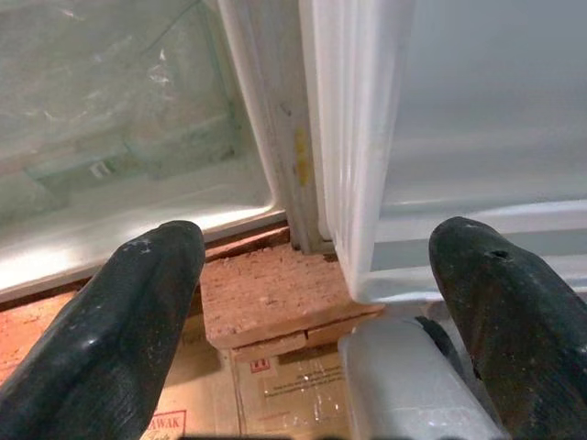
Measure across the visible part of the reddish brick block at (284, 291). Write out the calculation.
True size ≈ 9.8 cm
Endpoints: (272, 246), (295, 331)
Size in the image = √((295 − 272)² + (331 − 246)²) = 88 px
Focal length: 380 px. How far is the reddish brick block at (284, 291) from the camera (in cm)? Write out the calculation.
Distance = focal length × true size / size in the image = 380 × 9.8 / 88 = 42.3 cm
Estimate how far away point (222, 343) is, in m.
0.40
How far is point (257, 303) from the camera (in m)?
0.40
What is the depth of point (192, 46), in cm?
32.7
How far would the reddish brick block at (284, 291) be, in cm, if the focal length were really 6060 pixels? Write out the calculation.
Distance = focal length × true size / size in the image = 6060 × 9.8 / 88 = 674.9 cm
